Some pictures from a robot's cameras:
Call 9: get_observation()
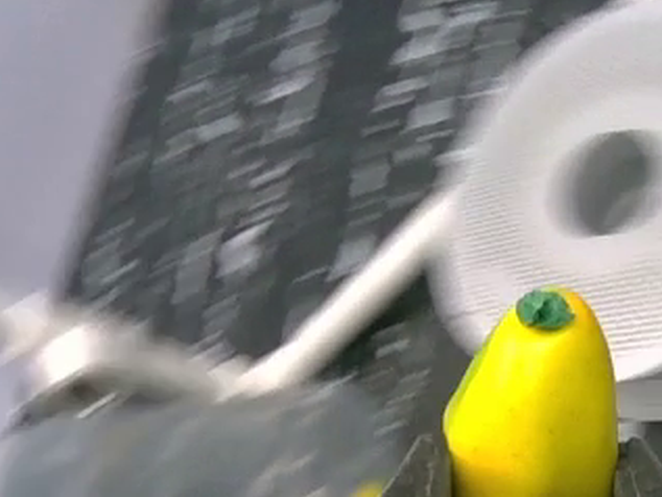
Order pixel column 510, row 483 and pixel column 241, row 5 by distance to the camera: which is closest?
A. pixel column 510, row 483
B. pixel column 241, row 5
A.
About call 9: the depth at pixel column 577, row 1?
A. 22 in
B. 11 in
A.
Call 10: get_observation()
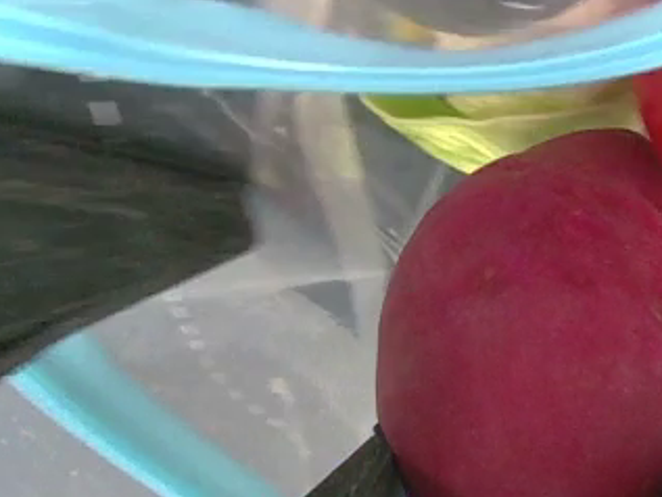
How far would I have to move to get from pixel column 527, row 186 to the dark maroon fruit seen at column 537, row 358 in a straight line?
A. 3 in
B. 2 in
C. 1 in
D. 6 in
C.
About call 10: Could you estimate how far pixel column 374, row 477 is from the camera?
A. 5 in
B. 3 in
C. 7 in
A.
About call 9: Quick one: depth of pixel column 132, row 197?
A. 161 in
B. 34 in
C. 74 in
B.
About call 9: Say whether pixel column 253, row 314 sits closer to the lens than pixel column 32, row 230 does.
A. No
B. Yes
B.
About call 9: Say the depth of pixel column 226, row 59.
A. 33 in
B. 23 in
A.
